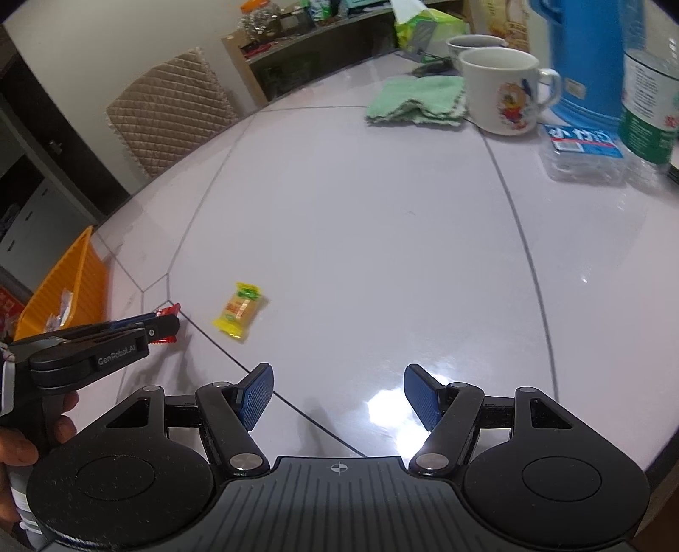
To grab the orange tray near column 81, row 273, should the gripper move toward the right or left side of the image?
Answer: left
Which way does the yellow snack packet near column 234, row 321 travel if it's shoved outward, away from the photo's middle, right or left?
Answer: left
